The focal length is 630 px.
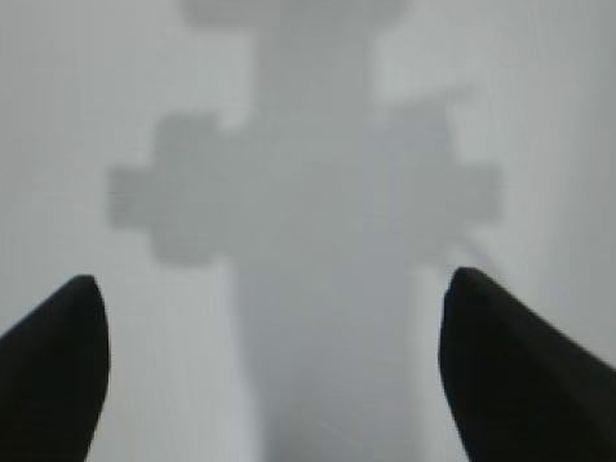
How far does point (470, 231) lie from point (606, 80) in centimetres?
7.0

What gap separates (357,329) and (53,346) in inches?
5.40

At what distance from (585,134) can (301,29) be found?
0.104 m

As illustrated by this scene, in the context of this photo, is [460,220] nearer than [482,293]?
No

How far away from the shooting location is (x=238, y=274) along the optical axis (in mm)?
220

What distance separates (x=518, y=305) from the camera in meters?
0.105

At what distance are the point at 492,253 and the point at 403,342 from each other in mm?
43

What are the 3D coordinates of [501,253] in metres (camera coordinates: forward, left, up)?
(0.219, -0.066, -0.007)

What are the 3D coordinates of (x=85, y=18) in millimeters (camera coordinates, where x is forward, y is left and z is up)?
(222, 80, 76)

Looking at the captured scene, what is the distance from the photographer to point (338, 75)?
0.221 m

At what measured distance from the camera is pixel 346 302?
0.220 meters

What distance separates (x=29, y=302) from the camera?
221 mm

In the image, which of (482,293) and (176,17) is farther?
(176,17)

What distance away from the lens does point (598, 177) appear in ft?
0.720

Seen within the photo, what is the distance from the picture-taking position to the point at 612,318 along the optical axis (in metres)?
0.219

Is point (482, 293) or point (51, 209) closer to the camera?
point (482, 293)

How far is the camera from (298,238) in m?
0.220

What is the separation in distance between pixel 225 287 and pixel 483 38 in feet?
0.410

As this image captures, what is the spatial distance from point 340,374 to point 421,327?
32mm

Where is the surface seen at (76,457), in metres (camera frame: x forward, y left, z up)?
(0.107, 0.038, -0.037)

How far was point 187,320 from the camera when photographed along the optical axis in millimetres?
220
